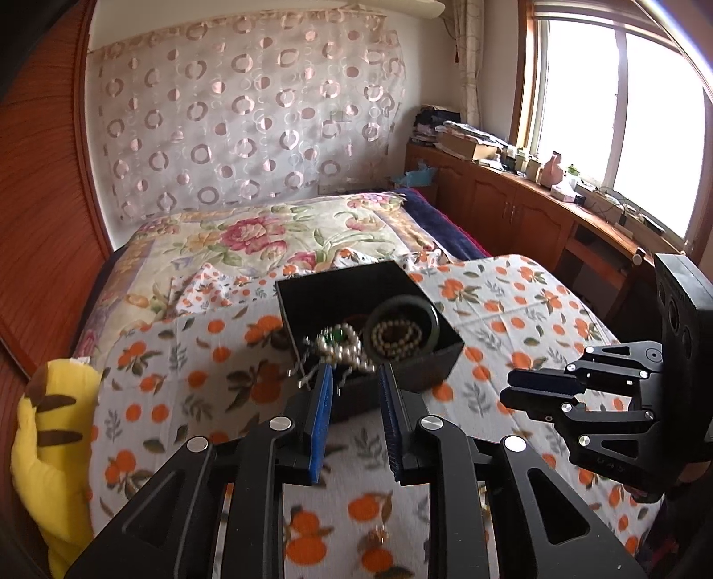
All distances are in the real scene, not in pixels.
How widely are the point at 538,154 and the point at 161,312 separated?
231.3cm

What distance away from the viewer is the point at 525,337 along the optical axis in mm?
288

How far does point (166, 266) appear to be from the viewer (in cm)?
79.4

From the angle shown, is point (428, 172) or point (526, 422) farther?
point (428, 172)

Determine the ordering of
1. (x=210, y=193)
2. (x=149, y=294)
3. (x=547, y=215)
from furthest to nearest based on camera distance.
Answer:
1. (x=210, y=193)
2. (x=547, y=215)
3. (x=149, y=294)

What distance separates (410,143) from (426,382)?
2259mm

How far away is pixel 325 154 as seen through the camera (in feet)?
6.039

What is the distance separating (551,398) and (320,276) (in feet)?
0.738

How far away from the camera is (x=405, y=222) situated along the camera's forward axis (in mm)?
1176

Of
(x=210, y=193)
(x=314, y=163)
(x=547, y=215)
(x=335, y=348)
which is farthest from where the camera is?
(x=314, y=163)

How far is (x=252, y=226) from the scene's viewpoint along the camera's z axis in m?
1.069

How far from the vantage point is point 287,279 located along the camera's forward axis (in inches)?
10.04

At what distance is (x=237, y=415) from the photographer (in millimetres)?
204

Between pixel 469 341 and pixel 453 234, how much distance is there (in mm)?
927

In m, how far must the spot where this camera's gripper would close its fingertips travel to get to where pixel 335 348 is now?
0.098

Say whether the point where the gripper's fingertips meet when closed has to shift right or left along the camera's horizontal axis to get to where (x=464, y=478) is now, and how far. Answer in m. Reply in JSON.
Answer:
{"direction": "right", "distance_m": 0.028}

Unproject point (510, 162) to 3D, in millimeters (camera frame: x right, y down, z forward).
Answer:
(1055, -960, 1468)

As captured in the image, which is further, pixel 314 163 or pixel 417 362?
pixel 314 163

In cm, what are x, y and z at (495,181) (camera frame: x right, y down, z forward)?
(82.3, -72.0, 134.8)

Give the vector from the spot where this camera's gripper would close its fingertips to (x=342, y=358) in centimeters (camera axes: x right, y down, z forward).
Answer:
(-1.1, 0.9, 8.4)

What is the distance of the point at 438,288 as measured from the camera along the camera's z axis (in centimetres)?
34.9

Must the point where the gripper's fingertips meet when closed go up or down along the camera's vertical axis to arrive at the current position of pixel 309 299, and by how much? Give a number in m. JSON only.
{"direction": "up", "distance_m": 0.038}

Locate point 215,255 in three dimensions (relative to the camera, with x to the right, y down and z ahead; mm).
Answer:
(-512, -172, 894)

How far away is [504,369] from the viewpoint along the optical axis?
253 millimetres

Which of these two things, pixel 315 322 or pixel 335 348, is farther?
pixel 315 322

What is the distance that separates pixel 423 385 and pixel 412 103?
7.639 ft

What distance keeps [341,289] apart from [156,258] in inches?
35.92
